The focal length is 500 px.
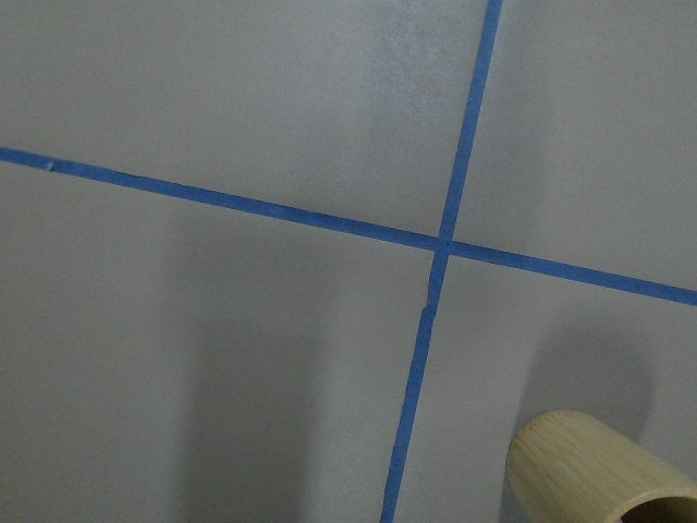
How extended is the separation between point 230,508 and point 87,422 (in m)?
0.118

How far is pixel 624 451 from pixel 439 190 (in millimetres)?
194

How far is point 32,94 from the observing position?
0.365 metres

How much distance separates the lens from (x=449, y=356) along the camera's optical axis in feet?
1.154

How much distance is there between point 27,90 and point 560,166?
0.386 metres

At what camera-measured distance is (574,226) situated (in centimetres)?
35.2

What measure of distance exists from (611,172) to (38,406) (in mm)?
437

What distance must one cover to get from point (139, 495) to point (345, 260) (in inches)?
8.63

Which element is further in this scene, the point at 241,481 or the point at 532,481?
the point at 241,481

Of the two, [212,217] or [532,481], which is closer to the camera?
[532,481]

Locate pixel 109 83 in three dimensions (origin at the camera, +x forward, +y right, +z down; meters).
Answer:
(0.363, -0.174, -0.128)

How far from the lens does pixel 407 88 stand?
1.175 ft

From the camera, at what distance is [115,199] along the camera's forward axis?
14.18 inches

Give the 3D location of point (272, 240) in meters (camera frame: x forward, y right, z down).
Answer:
(0.357, -0.055, -0.014)

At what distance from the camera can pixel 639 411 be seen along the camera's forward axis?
0.347 metres

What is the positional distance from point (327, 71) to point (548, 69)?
6.17 inches

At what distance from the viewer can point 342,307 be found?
0.354m

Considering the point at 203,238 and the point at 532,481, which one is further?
the point at 203,238

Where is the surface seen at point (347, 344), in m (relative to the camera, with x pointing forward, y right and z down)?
(0.353, -0.001, 0.060)

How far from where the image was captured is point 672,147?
35.2cm

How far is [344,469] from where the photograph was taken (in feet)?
1.151
